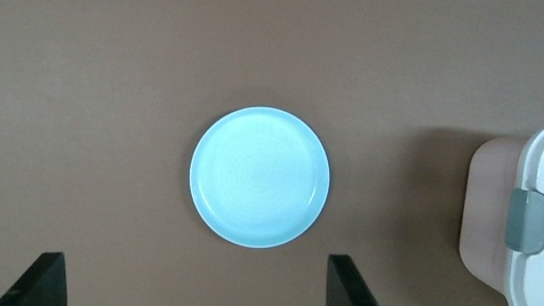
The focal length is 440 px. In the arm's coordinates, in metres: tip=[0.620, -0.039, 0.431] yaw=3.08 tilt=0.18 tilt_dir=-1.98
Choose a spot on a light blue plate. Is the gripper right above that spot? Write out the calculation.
Light blue plate: pixel (260, 167)
Where the gripper would land: (198, 184)
Gap right in the picture ≈ 0.083 m
Gap up in the picture ≈ 0.020 m
Picture right, in the arm's axes = (cos(yaw), sin(yaw)) = (cos(3.08), sin(3.08)) = (-0.998, 0.062)
Picture up, in the arm's axes = (-sin(yaw), cos(yaw)) = (-0.062, -0.998)
Move = gap right · picture right + gap up · picture up = 0.083 · (-0.998, 0.062) + 0.020 · (-0.062, -0.998) = (-0.084, -0.015) m
New position = tip + move = (0.620, -0.039) + (-0.084, -0.015) = (0.536, -0.054) m
Length of the move = √((-0.084)² + (-0.015)²) = 0.085 m
Lined up (within 0.02 m)? 0.085 ≥ 0.02, so no
